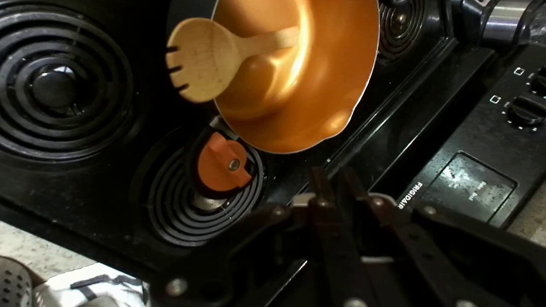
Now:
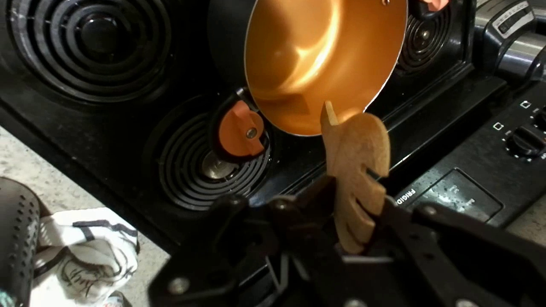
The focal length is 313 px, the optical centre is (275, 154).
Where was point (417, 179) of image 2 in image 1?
[422, 170]
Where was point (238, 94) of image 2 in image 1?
[212, 125]
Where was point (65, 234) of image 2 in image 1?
[64, 299]
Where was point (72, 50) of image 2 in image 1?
[26, 110]
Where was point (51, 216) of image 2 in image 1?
[45, 283]
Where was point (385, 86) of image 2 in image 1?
[369, 81]
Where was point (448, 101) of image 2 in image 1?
[438, 81]
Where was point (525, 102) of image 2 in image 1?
[518, 69]
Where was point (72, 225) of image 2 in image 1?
[70, 287]
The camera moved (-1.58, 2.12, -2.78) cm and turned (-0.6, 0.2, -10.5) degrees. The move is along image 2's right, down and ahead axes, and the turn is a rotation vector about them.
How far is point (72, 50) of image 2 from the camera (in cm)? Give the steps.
Match in image 1: (26, 110)
Lens distortion: small
Without the rotation = (26, 110) rotated by (0.6, -0.2, 10.5) degrees = (36, 62)
Disparity in x = 36 - 72 = -36 px
Pixels from centre = 36 - 275 = -239 px
Depth = (focal length * move right - pixels from centre * move ahead) / disparity = (313 * (-1.58) - (-239) * (-2.78)) / (-36) = (-494.54 - 664.42) / (-36) = -1158.96 / (-36) = 32.2 cm
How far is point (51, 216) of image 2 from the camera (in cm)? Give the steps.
Match in image 1: (45, 283)
Lens distortion: small
Without the rotation = (45, 283) rotated by (0.6, -0.2, 10.5) degrees = (25, 235)
Disparity in x = 25 - 51 = -26 px
Pixels from centre = 25 - 275 = -250 px
Depth = (focal length * move right - pixels from centre * move ahead) / disparity = (313 * (-1.58) - (-250) * (-2.78)) / (-26) = (-494.54 - 695) / (-26) = -1189.54 / (-26) = 45.8 cm
